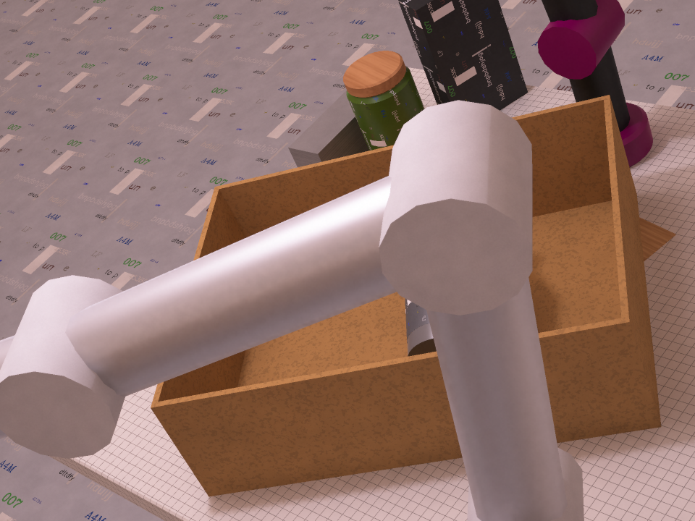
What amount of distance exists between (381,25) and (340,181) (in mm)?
1875

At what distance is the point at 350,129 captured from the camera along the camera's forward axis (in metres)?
1.425

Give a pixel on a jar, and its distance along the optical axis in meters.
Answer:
(381, 96), 1.352 meters

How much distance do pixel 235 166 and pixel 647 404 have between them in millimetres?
1915

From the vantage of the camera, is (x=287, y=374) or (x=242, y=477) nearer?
(x=242, y=477)

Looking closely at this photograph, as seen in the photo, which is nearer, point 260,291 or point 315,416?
point 260,291

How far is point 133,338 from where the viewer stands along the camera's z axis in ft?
2.519

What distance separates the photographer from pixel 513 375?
743 millimetres

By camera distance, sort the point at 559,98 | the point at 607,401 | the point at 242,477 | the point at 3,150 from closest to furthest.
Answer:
1. the point at 607,401
2. the point at 242,477
3. the point at 559,98
4. the point at 3,150

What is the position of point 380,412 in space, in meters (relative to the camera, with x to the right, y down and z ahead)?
(0.027, 0.124, 1.051)

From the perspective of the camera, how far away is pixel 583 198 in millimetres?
1255

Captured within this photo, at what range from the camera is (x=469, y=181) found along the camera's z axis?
2.139ft

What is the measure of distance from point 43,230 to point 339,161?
5.901 ft

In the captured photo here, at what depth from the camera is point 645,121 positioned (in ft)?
4.195

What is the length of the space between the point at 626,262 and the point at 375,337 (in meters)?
0.289

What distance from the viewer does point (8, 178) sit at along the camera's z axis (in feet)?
10.392

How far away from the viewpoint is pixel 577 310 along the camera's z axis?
1.156 m

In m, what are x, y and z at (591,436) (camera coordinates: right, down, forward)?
(0.198, 0.143, 1.044)
